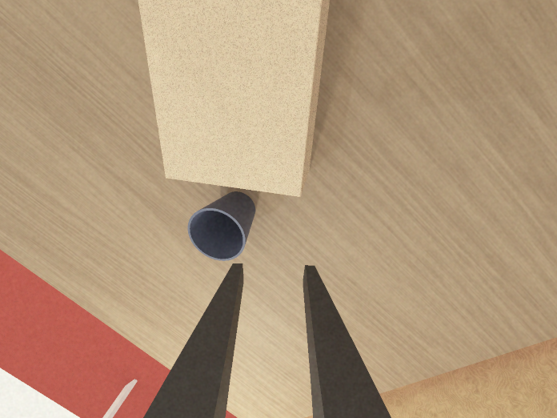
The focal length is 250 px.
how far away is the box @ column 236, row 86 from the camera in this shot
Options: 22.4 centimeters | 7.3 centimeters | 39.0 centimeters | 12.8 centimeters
22.4 centimeters
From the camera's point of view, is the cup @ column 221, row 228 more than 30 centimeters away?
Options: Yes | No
Yes
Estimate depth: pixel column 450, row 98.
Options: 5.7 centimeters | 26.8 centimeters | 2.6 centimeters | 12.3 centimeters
26.8 centimeters
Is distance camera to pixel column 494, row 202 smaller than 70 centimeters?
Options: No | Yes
Yes
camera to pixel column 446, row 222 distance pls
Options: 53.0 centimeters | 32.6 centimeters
32.6 centimeters
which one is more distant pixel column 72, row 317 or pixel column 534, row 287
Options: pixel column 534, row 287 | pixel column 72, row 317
pixel column 72, row 317
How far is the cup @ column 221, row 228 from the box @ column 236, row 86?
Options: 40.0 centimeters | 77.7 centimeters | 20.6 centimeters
20.6 centimeters
